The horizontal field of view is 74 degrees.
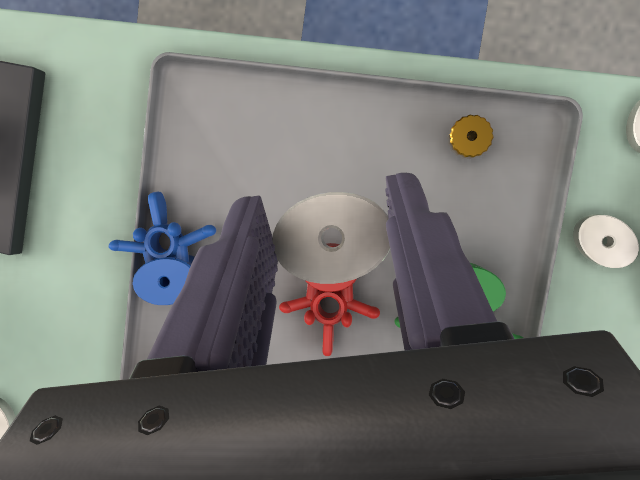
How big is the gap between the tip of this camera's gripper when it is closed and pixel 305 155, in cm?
17.8

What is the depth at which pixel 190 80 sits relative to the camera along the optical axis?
0.327 meters

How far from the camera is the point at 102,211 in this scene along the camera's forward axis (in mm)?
347

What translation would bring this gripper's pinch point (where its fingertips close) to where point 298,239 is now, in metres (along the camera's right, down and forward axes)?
(-0.011, 0.007, 0.002)

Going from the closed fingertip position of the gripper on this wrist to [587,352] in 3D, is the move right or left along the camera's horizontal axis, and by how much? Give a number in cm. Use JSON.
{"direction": "right", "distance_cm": 3.5}

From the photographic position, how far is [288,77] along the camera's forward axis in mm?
318

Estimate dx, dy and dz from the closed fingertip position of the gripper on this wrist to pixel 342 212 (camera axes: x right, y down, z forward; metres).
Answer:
(0.005, -0.002, -0.001)

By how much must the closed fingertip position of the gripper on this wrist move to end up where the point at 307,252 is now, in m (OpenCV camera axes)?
(-0.008, 0.012, 0.001)

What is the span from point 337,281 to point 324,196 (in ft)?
0.102

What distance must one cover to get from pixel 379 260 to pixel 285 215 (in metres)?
0.038

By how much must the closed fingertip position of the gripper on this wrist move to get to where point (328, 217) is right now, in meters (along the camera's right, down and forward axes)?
(0.000, -0.001, 0.000)

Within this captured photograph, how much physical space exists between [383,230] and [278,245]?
38mm

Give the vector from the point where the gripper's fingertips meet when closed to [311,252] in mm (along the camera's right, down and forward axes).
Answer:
(-6, 12, 1)

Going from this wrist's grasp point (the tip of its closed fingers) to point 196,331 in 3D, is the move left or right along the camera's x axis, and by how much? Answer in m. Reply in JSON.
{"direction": "left", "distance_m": 0.030}

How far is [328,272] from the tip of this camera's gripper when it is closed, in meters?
0.019

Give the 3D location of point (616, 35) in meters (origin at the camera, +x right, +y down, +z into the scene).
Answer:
(0.712, -0.491, 1.021)

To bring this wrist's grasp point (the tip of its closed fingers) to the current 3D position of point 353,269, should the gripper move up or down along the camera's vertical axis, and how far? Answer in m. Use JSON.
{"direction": "down", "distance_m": 0.018}

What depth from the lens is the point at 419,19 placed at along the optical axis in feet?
3.496

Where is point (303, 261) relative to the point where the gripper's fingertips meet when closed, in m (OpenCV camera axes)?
(-0.009, 0.015, 0.002)

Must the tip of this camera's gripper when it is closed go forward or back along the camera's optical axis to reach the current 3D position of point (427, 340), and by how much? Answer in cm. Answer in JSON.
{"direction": "back", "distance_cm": 7.2}
